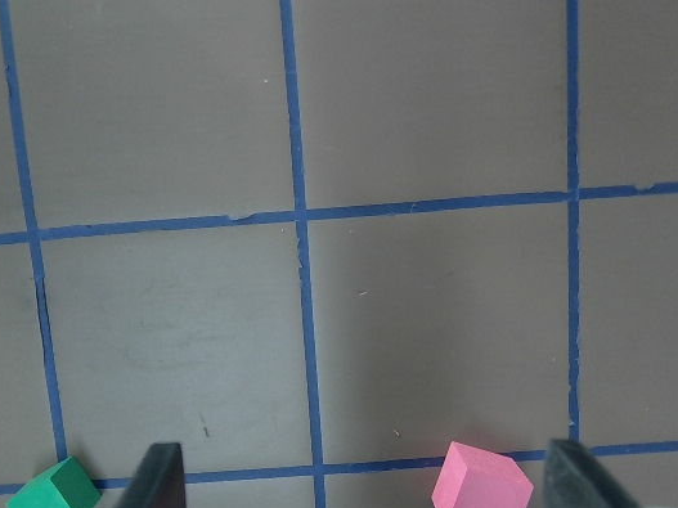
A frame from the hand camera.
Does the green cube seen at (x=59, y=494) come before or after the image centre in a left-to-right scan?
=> Before
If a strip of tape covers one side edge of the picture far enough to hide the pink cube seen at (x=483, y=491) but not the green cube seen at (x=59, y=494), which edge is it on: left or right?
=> Right
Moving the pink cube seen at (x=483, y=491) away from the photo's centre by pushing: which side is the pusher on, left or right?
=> Left
